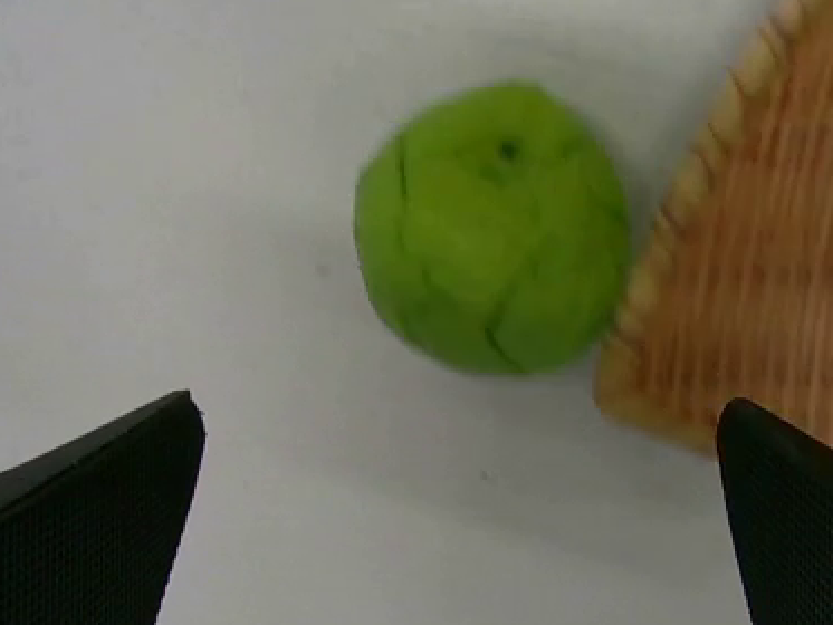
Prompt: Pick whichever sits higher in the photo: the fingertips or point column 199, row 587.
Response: the fingertips

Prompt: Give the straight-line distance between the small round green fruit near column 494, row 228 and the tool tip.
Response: ~4.9 centimeters

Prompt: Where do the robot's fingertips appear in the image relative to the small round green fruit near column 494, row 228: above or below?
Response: below

